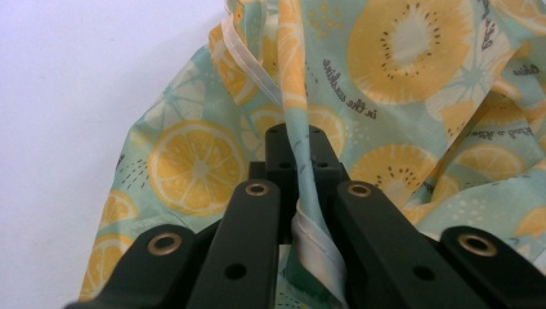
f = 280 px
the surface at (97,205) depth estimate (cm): 15.9
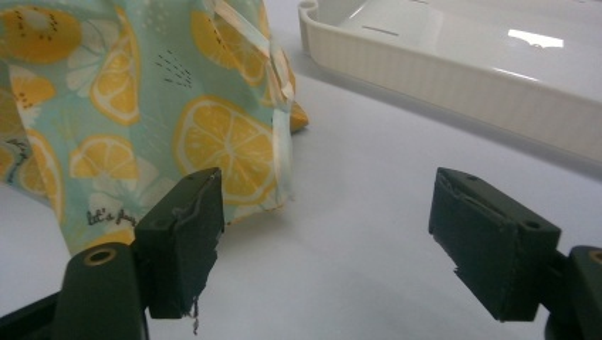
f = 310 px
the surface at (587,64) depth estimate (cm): 22.9
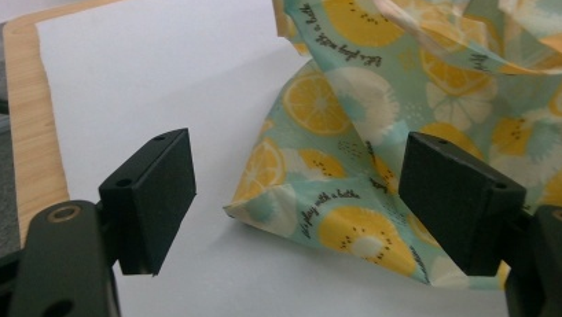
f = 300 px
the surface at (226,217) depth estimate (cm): 19.3
